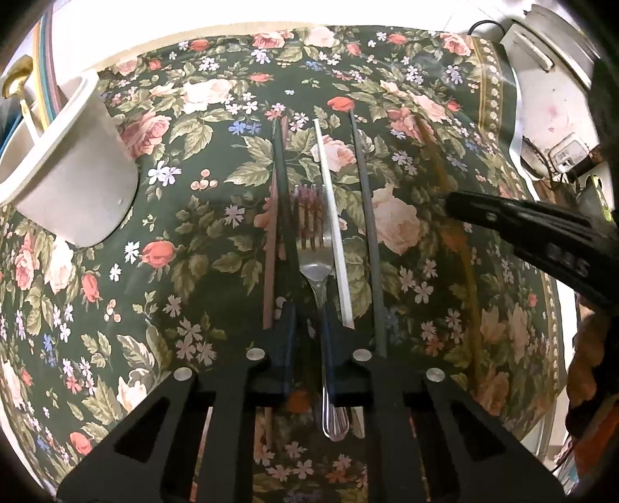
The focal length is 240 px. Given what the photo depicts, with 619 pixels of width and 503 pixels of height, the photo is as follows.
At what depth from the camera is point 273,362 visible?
76 mm

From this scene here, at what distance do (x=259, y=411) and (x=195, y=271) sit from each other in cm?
9.1

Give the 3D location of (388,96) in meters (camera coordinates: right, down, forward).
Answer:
(0.090, -0.175, 0.221)

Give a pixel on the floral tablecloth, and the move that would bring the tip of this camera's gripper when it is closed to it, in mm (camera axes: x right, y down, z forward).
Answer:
(216,162), offset (-68, -98, 25)

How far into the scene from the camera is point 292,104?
18.8 centimetres

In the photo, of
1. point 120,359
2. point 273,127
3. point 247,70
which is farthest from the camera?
point 247,70

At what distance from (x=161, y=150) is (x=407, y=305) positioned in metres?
0.216

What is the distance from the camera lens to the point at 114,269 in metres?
0.118

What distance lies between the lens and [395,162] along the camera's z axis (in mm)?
178

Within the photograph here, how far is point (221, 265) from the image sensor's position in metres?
0.134

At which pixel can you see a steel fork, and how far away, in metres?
(311, 252), 0.144 metres

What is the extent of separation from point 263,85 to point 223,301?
0.665 feet

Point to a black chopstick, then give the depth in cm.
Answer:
[281, 186], 15.8 cm

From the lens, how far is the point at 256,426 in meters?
0.108

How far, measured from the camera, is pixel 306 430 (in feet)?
0.366

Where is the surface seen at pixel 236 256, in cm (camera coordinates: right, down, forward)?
(-4.4, 0.4, 13.8)

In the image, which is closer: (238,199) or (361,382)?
(361,382)

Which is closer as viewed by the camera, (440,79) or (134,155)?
(134,155)

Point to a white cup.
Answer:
(77, 186)

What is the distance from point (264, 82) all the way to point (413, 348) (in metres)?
0.266

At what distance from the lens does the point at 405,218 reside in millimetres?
161

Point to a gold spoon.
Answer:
(13, 83)

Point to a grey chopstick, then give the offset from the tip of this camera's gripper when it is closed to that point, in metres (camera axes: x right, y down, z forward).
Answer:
[370,240], offset (0.040, -0.041, 0.025)
